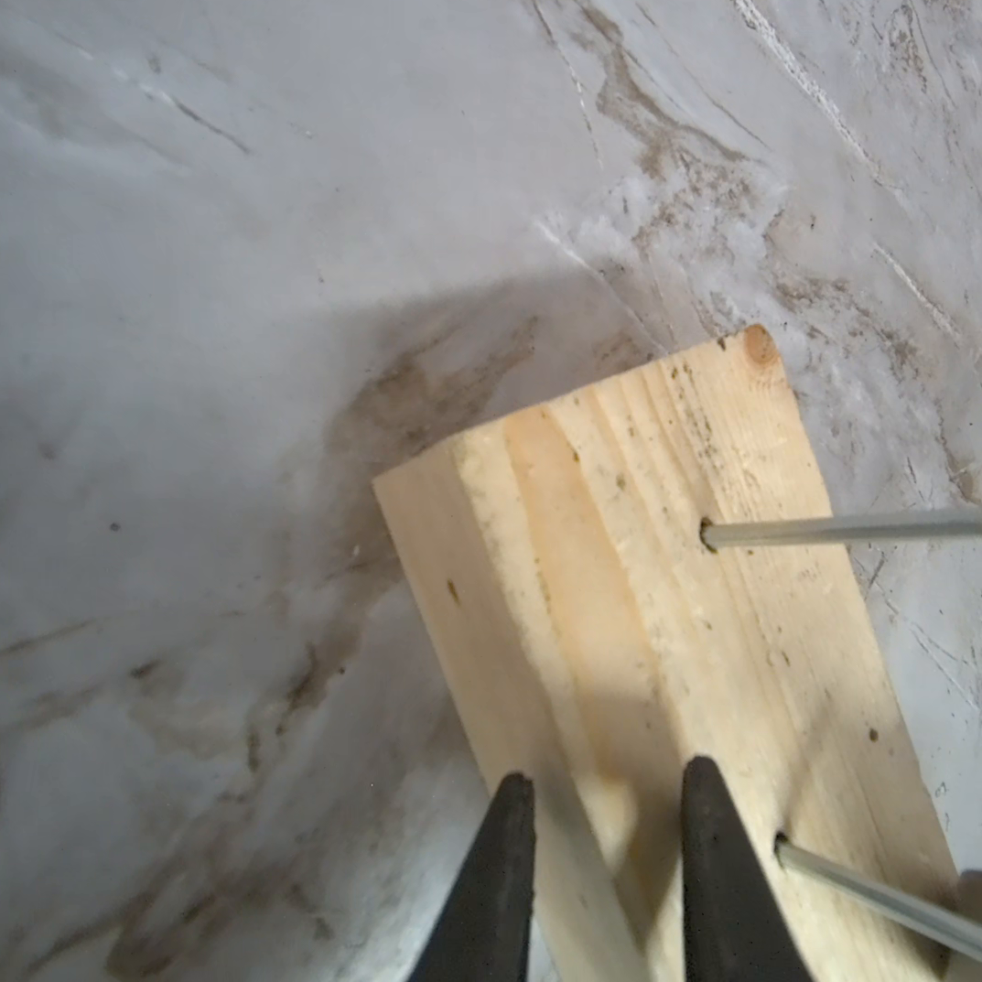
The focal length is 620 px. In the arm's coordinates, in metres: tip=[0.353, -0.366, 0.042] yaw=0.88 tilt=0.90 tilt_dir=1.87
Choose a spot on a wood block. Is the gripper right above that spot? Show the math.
Wood block: pixel (633, 652)
Spot straight below the gripper: (583, 805)
Error right in the picture ≈ 0.003 m
Error up in the picture ≈ 0.022 m
Picture right, in the arm's axes = (cos(yaw), sin(yaw)) = (cos(0.88), sin(0.88)) = (0.637, 0.771)
Picture up, in the arm's axes = (-sin(yaw), cos(yaw)) = (-0.771, 0.637)
Move = error right × picture right + error up × picture up = 0.003 × (0.637, 0.771) + 0.022 × (-0.771, 0.637) = (-0.015, 0.016) m
Target = tip + move = (0.353, -0.366) + (-0.015, 0.016) = (0.338, -0.350) m
Distance to move = √((-0.015)² + 0.016²) = 0.022 m
Lined up (within 0.02 m)? 0.022 ≥ 0.02, so no
